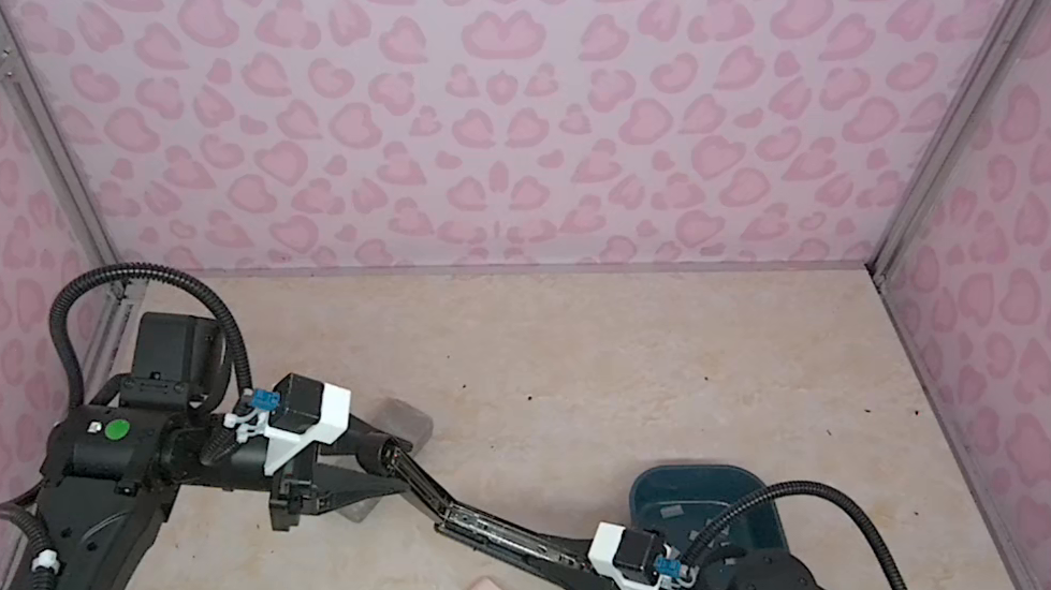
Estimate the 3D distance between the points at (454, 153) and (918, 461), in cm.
73.1
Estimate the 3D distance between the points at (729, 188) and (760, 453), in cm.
39.0
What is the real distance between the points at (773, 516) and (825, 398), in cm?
25.7
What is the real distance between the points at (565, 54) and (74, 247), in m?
0.748
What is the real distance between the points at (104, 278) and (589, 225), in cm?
85.6
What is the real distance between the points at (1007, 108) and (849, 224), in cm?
25.9
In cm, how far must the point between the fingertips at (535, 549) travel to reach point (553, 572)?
2.4
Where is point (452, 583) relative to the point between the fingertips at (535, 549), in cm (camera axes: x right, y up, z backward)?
-7.4, -9.4, -21.5
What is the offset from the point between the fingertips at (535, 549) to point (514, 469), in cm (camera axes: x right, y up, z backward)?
0.5, 1.9, -31.9
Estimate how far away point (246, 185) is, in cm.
114.4
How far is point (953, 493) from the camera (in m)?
0.993
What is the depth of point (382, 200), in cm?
116.9
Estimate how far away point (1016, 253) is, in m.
1.006
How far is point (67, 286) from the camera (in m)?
0.474
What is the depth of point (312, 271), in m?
1.262
